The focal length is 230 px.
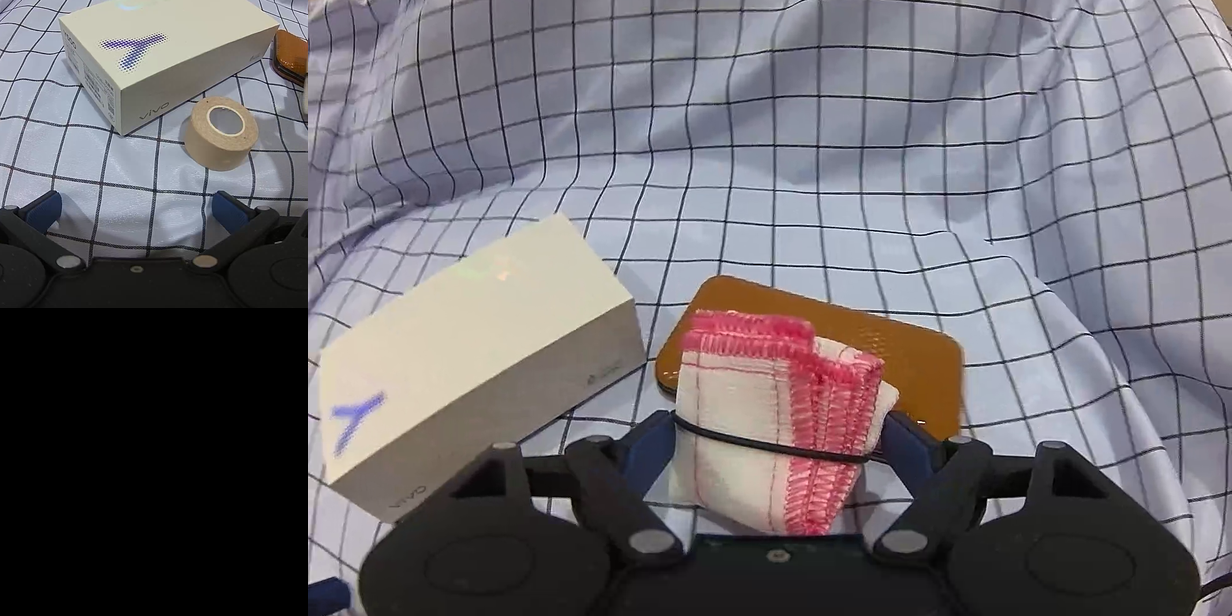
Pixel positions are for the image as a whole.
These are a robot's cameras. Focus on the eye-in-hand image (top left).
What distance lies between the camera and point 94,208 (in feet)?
0.460

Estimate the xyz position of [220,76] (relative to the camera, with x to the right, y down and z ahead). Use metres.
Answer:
(0.059, -0.066, 0.187)

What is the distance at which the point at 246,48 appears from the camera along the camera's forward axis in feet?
0.563

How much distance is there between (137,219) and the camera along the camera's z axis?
5.42 inches

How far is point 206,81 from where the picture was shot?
0.176 m

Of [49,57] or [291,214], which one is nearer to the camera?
[291,214]

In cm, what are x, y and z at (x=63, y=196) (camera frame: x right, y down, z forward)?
(-5.8, 2.9, 14.2)

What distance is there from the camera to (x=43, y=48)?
19.8cm

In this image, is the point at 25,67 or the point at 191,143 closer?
the point at 191,143

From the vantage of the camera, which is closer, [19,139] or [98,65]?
[98,65]

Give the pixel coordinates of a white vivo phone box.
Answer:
(166, 51)

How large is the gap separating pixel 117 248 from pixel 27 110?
12.8 centimetres

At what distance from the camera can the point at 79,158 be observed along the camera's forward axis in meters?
0.153

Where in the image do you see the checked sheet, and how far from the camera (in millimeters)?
(11,139), 156 millimeters

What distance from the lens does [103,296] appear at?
0.049m

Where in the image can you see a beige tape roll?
[221,132]

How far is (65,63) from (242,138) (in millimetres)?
164

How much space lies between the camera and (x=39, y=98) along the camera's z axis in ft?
0.563

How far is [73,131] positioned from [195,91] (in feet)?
0.328
